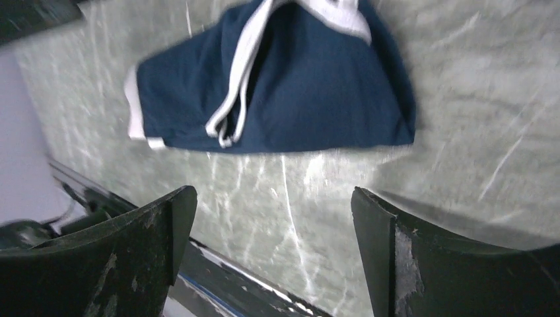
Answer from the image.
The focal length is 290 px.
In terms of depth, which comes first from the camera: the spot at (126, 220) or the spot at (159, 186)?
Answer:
the spot at (126, 220)
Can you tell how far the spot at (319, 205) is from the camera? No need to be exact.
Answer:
18 cm
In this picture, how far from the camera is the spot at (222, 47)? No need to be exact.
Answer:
16 cm
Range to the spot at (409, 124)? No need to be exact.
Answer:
13 cm
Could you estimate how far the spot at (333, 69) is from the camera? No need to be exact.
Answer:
13 cm
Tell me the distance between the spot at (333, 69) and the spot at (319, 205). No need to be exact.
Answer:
9 cm
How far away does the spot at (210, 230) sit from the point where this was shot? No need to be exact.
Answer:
28 cm
